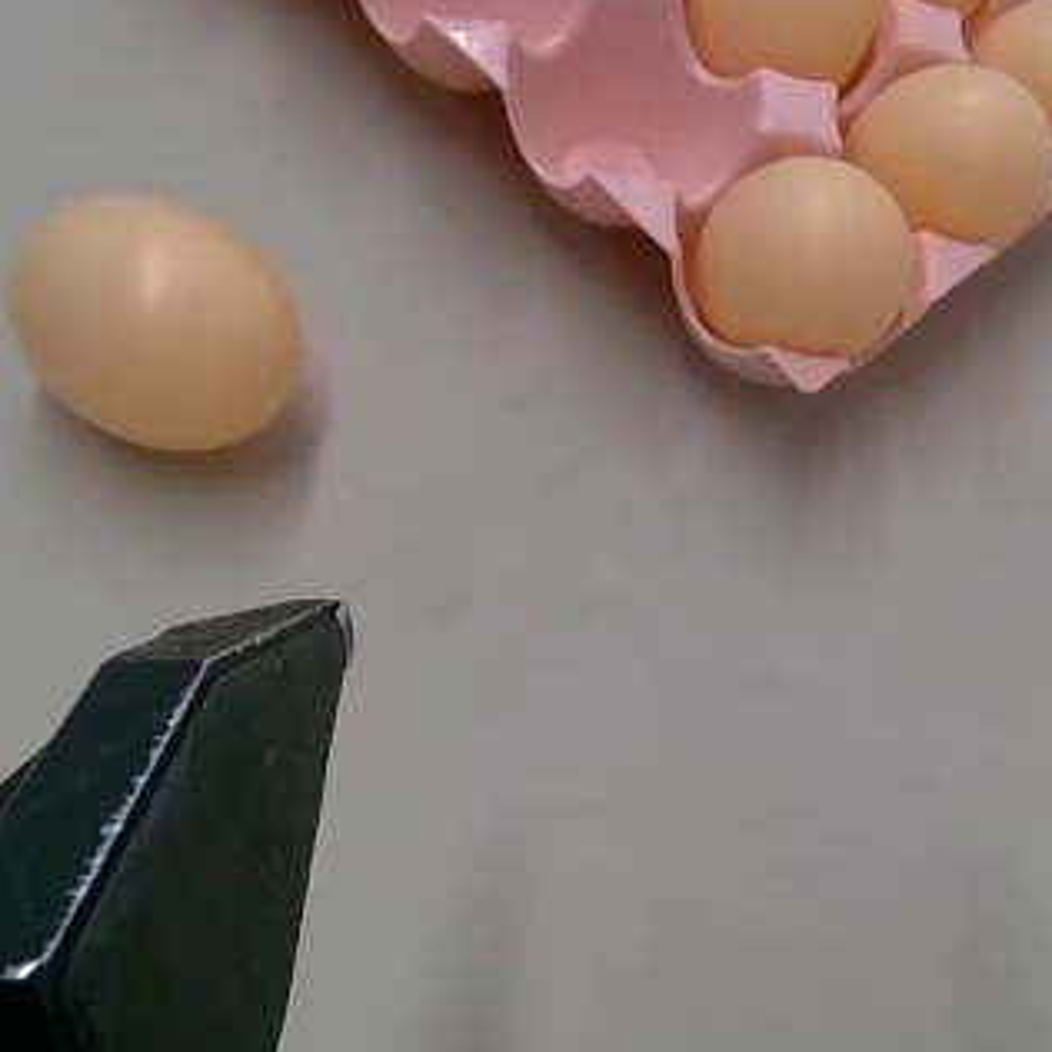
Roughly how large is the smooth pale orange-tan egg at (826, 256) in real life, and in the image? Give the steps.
Physical span ≈ 4.1 cm
Opposite edges: (694, 256), (913, 256)
Span in pixels = 913 − 694 = 219 px
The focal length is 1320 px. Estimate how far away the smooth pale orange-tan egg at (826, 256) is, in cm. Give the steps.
Depth = focal length × physical span ÷ span in pixels = 1320 × 4.1 ÷ 219 = 24.7 cm
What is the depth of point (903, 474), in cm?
25.4
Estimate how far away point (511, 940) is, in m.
0.189
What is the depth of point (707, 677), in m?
0.220
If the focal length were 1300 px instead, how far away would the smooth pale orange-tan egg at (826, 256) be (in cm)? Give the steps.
Depth = focal length × physical span ÷ span in pixels = 1300 × 4.1 ÷ 219 = 24.3 cm
